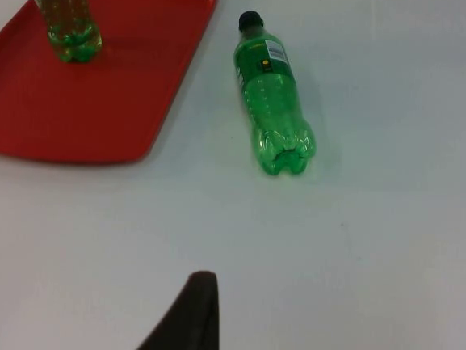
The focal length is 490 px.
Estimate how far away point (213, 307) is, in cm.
9.6
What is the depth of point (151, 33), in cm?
65.0
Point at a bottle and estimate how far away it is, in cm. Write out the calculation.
Location: (283, 137)
Endpoints: (244, 102), (296, 84)
Apparent size = √((296 - 244)² + (102 - 84)²) = 55 px
Actual size ≈ 5.7 cm
Distance = focal length · actual size / apparent size = 490 · 5.7 / 55 = 50.8 cm
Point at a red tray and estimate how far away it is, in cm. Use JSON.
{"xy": [51, 111], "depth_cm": 56.1}
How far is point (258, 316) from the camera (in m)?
0.403
